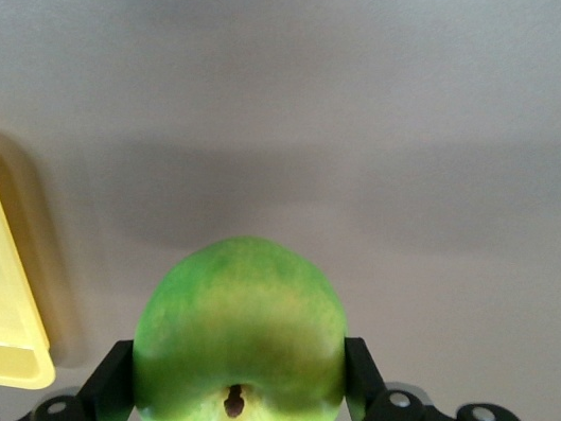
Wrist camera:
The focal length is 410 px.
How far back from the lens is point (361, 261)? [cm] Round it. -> 31
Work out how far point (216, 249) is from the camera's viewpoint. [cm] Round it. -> 15
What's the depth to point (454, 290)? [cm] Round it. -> 31
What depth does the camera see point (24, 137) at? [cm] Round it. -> 29
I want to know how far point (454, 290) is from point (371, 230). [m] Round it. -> 0.08
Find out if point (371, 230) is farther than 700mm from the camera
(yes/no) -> No
